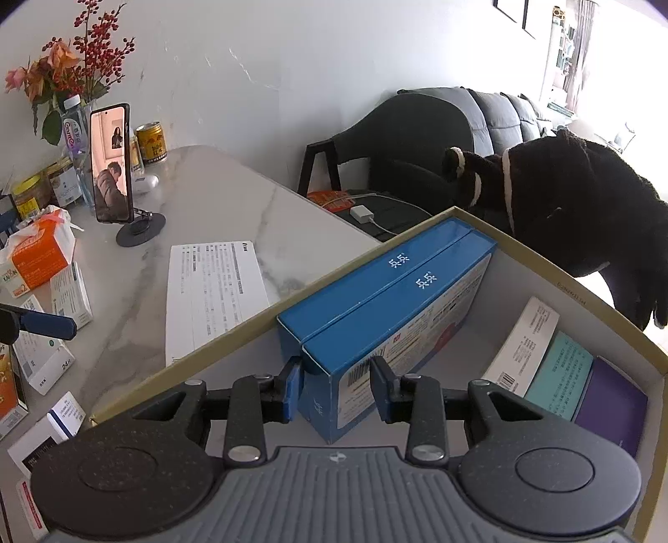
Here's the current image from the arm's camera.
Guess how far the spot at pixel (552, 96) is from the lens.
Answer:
around 241.1 centimeters
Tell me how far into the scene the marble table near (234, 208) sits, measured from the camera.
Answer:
around 44.5 centimeters
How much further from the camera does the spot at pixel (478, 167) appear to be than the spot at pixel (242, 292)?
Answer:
around 38.1 centimeters
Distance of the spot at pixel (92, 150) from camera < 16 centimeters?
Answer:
no
